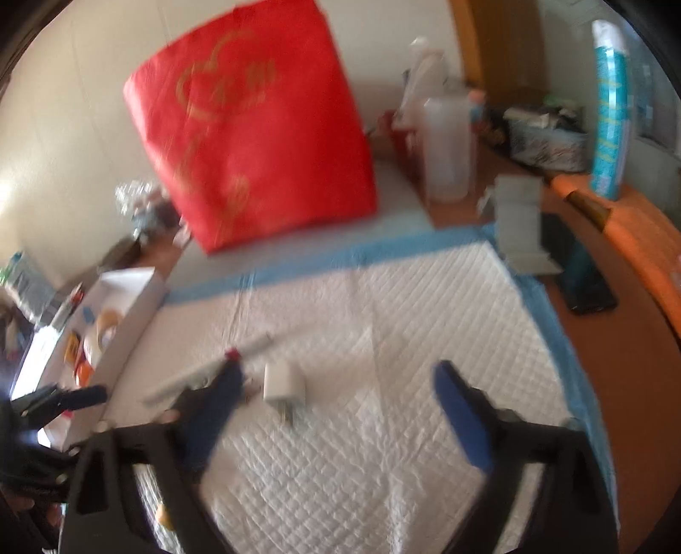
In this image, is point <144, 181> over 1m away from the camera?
No.
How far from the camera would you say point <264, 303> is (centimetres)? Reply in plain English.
The distance between the lens and point <264, 303> is 26.5cm.
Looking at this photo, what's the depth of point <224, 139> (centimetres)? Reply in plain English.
Relative to the camera, point <224, 139> sits at a depth of 23.6cm.
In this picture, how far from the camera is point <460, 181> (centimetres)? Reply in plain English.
From where the picture was taken, point <460, 181> is about 29.7cm away.
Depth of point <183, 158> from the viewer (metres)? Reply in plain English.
Looking through the camera, point <183, 158> is about 0.247m away.
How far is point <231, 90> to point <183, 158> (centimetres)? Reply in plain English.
Straight-line distance, point <231, 90> to point <183, 158>: 10.1cm.
